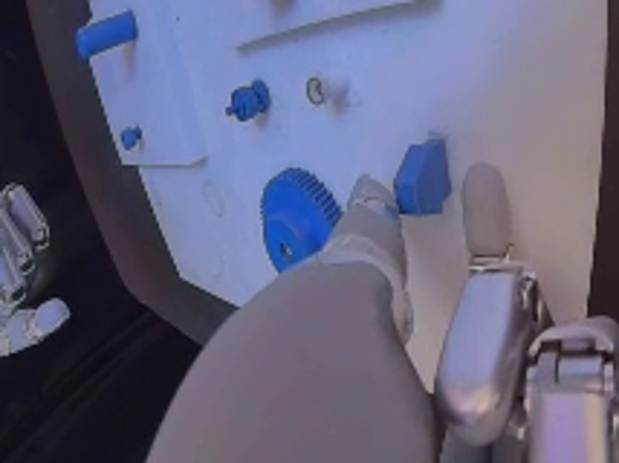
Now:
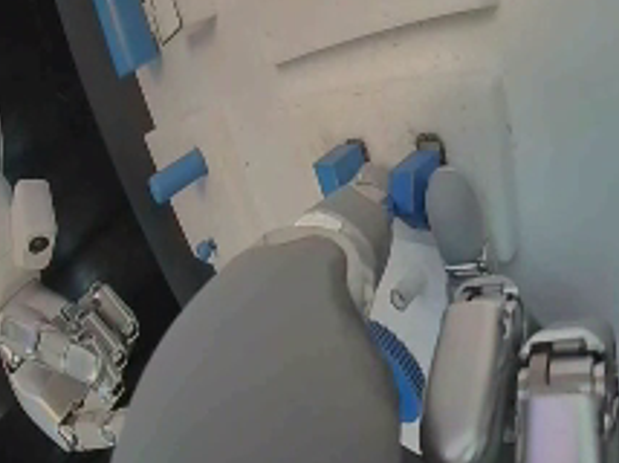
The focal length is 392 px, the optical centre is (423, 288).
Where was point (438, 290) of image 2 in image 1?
[361, 91]
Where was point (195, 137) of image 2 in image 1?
out of view
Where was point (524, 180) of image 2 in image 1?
out of view
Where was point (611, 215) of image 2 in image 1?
out of view
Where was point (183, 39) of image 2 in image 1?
out of view
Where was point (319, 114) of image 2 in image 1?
out of view
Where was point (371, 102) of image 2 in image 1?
out of view
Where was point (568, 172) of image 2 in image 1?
out of view
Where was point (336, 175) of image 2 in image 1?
out of view
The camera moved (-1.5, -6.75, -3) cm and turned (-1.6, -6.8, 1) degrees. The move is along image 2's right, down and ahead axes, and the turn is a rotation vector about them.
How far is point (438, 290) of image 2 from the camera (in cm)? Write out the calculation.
Match in image 1: (361, 91)
Lens distortion: too large to triangulate
Depth by eye ≈ 17.8 cm
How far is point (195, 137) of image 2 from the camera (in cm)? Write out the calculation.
Match in image 1: out of view, so can't triangulate
Depth by eye ≈ 22.8 cm
